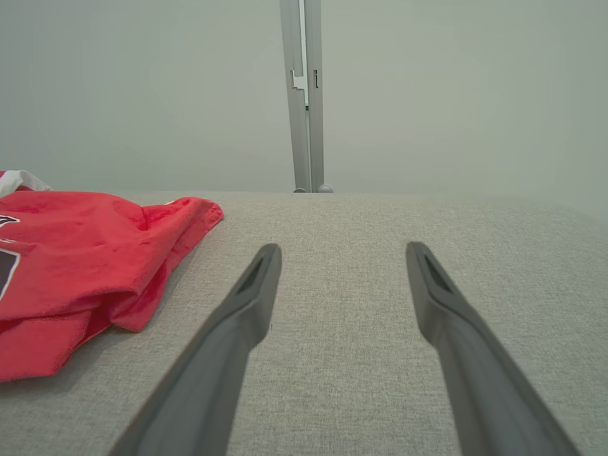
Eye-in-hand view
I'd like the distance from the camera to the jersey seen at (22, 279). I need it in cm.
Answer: 22.6
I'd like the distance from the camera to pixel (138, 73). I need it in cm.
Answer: 68.8
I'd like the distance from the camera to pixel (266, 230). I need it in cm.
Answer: 35.6
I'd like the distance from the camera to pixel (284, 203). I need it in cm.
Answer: 42.7
